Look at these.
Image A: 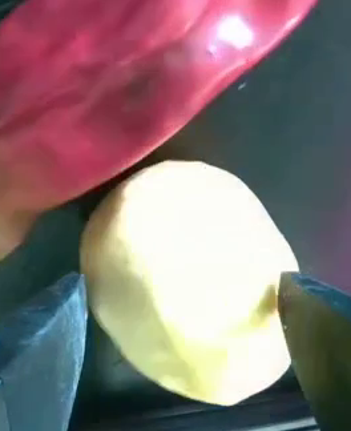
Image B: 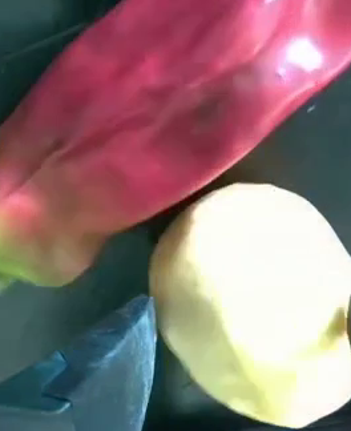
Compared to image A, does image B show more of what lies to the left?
yes
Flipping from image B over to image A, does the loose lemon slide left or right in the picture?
left
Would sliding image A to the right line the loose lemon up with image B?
yes
